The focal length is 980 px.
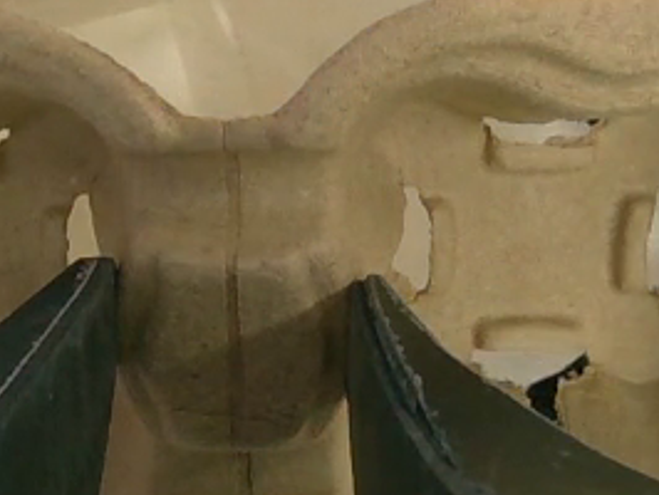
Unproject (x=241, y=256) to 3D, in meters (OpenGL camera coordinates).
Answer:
(-0.012, -0.001, -0.137)

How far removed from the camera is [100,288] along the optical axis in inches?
5.16

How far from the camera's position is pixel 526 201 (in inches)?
6.90

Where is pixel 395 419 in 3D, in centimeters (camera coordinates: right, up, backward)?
(0.6, -1.6, -9.1)

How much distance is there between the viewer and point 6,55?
0.417 feet

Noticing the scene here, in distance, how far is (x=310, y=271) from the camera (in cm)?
13.9

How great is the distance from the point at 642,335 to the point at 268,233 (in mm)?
81

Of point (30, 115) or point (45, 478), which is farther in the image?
point (30, 115)

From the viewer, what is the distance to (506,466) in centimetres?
7.9

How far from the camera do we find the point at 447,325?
7.09 inches

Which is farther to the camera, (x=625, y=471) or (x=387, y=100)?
(x=387, y=100)

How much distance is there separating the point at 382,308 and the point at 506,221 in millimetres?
60

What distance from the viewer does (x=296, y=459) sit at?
156 mm

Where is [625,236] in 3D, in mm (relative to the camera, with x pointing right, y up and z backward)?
(53, 2, -178)

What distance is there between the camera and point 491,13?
127 millimetres

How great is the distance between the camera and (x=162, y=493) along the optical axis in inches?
6.20

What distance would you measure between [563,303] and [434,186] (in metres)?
0.03

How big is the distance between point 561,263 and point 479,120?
35mm

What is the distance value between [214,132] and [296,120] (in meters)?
0.01

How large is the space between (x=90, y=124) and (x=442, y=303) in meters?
0.07
